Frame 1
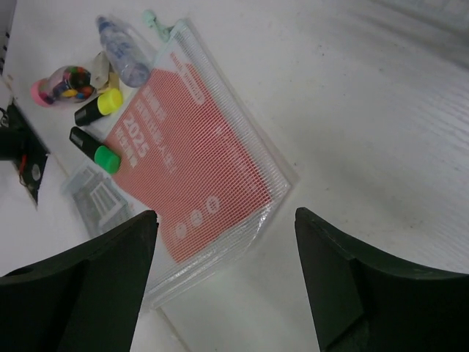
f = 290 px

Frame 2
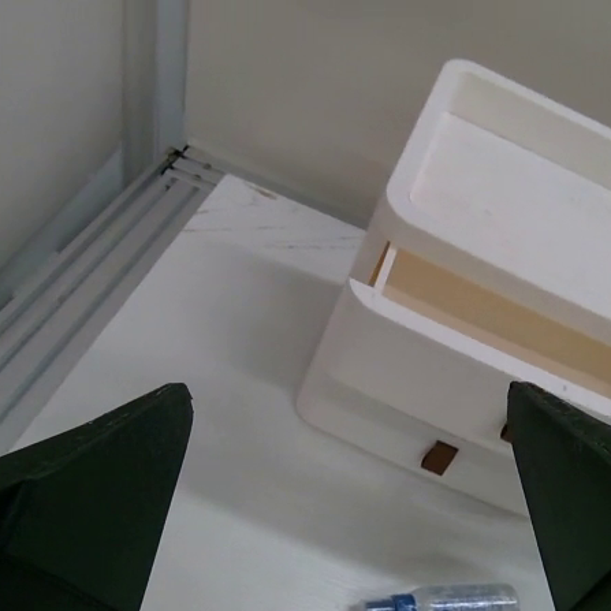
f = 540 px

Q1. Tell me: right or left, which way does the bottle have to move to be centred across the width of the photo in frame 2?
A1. left

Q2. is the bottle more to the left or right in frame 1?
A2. left

